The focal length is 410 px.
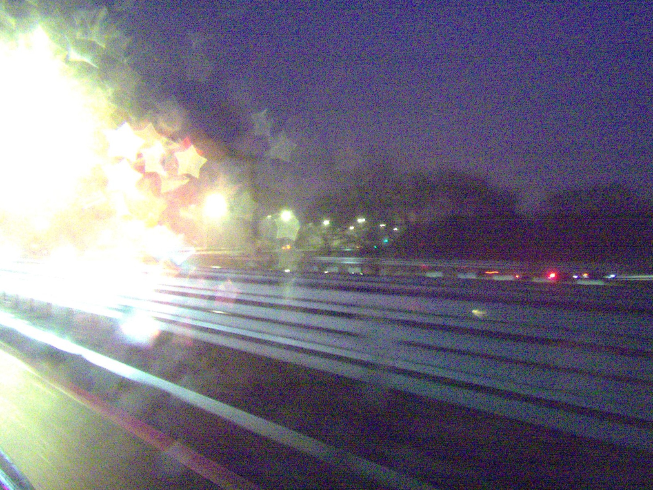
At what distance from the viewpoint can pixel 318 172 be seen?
3036 cm

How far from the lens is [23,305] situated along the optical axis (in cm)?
878

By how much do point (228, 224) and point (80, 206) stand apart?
65.6m

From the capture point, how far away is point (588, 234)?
177 feet

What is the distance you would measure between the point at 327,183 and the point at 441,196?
361 inches

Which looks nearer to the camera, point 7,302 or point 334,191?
point 7,302

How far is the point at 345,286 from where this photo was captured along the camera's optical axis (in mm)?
13463

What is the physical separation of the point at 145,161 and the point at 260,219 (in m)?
8.19

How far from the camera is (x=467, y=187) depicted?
3078cm

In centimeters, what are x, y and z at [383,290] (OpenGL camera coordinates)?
(168, -129, -1208)

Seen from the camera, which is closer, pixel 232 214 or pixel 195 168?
pixel 195 168

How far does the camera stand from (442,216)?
34.9 meters

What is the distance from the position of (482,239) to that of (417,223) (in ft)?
19.3

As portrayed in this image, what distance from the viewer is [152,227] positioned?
4027 cm

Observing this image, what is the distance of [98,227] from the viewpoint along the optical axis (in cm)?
7710

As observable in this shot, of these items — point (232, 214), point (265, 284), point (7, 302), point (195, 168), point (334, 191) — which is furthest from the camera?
point (334, 191)

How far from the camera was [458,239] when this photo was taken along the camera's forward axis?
32.4 meters

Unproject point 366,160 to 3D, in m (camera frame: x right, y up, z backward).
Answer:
(2.88, 5.87, -29.40)

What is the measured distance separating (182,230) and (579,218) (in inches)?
1929

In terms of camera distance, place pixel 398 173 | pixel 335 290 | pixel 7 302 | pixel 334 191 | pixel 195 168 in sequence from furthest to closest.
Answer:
1. pixel 334 191
2. pixel 398 173
3. pixel 195 168
4. pixel 335 290
5. pixel 7 302

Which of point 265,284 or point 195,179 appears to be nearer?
point 265,284

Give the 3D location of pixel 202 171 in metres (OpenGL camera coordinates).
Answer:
(-6.98, 4.02, -22.62)

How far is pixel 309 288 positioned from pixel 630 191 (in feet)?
181
